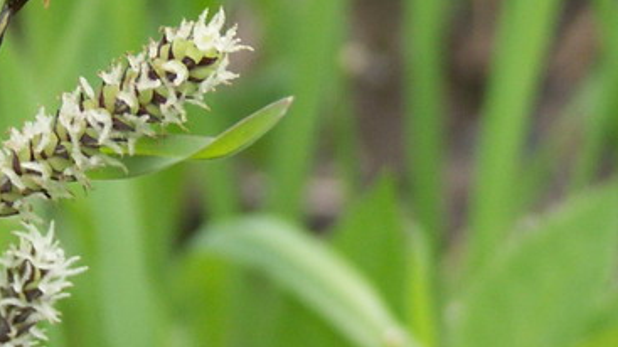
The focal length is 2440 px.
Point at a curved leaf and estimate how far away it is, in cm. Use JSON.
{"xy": [196, 145], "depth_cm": 13.5}
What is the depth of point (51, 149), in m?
0.13
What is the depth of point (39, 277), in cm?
13.4
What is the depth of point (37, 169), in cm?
13.0
